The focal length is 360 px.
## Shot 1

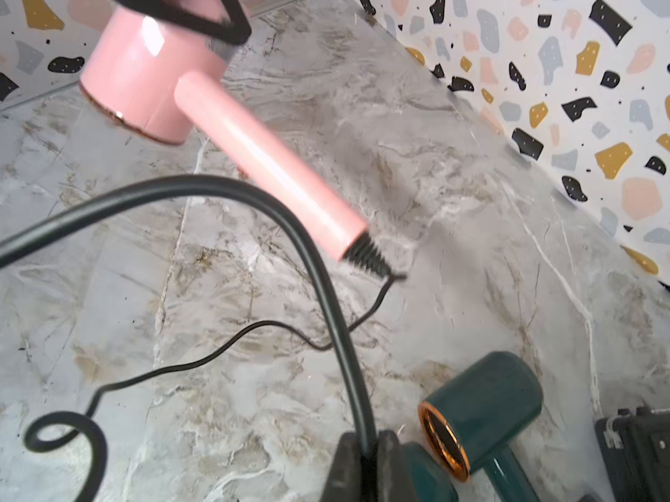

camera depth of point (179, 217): 19 inches.
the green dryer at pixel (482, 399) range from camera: 13 inches.
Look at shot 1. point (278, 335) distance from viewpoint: 17 inches.
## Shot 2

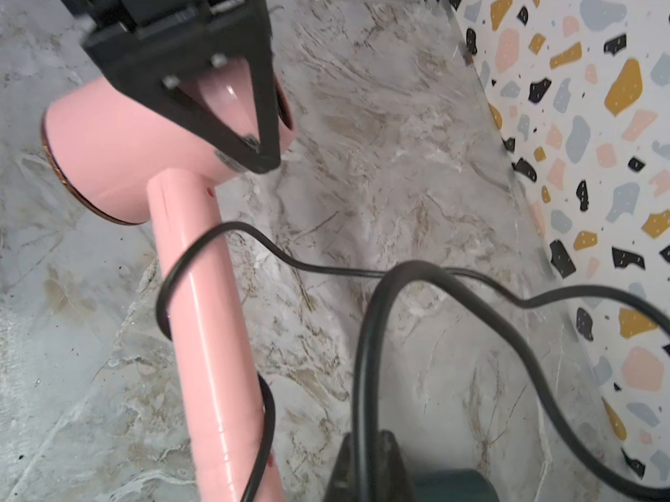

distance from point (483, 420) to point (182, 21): 19 inches.
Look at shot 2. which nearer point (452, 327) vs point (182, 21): Point (182, 21).
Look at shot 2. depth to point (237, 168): 8 inches.
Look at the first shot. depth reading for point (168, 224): 19 inches.
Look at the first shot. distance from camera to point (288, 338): 17 inches.
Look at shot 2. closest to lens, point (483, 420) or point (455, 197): Point (483, 420).
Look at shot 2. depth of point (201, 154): 8 inches.
